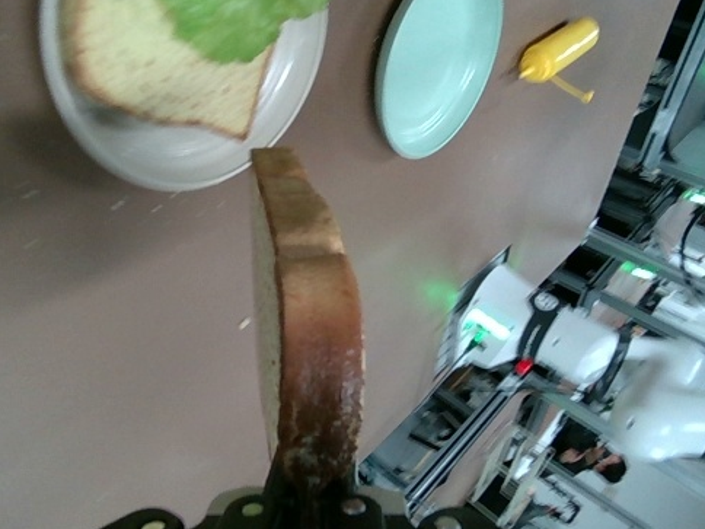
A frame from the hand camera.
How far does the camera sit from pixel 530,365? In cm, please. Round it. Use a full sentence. From the lens, pixel 530,365 is about 104 cm away.
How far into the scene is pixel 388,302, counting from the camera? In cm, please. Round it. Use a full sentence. Pixel 388,302 lies at roughly 80 cm from the camera.
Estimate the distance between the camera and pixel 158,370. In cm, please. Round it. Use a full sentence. The depth at pixel 158,370 is 49 cm.
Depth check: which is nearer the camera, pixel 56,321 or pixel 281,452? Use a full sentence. Weighing pixel 56,321 against pixel 281,452 for camera distance, the nearer is pixel 281,452.
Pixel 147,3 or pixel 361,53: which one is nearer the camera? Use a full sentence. Checking pixel 147,3 against pixel 361,53, the one with less depth is pixel 147,3.
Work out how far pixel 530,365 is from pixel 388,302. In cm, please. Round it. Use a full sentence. The Euclidean distance from pixel 530,365 to pixel 388,302 measures 39 cm.
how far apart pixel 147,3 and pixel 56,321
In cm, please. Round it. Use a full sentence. Pixel 147,3 and pixel 56,321 are 22 cm apart.
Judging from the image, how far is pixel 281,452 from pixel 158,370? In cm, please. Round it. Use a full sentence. Pixel 158,370 lies at a distance from pixel 281,452 of about 40 cm.
